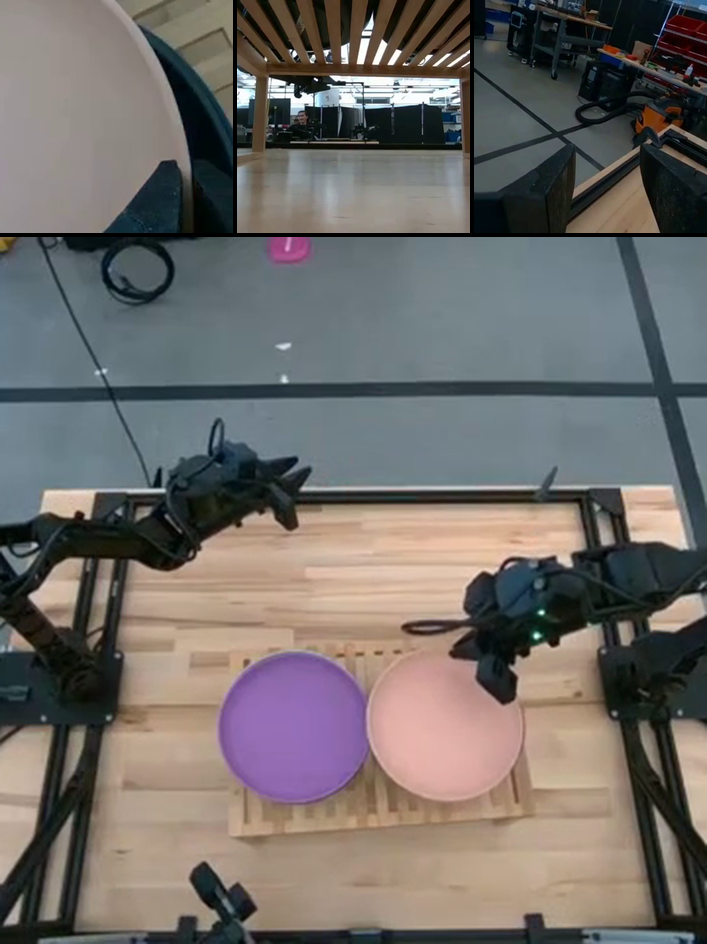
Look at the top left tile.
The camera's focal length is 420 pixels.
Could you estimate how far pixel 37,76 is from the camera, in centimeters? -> 14.3 centimeters
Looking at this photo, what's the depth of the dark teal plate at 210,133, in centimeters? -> 15.1 centimeters
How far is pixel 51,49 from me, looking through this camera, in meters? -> 0.139 meters
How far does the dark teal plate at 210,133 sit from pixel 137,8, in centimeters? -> 8.3 centimeters
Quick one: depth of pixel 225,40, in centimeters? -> 18.3 centimeters
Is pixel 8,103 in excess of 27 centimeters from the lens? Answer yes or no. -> no
